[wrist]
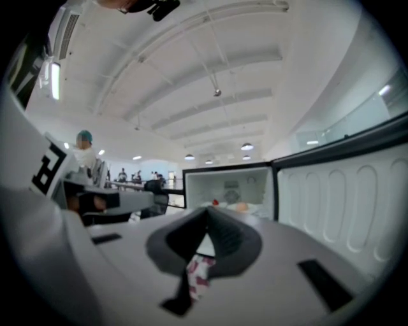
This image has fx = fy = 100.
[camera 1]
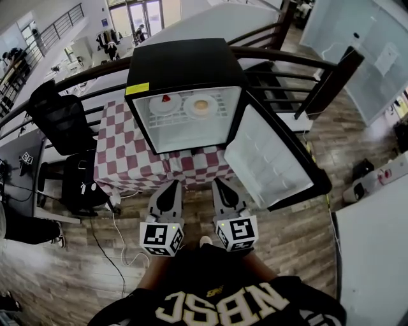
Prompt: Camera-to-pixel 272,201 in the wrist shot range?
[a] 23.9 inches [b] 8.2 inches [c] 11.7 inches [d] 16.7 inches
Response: [c]

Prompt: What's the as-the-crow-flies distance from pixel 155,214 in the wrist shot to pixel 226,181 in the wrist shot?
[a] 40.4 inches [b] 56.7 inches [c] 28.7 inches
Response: [a]

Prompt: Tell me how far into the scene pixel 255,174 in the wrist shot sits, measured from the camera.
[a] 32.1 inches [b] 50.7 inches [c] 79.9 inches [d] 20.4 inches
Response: [d]

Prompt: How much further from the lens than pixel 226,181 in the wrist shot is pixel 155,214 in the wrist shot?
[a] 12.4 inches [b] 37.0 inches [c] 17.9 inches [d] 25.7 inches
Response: [c]

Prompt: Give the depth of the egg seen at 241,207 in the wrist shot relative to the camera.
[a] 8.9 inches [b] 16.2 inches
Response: [b]

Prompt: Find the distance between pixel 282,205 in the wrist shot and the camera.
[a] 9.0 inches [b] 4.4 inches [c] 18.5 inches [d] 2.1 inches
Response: [a]

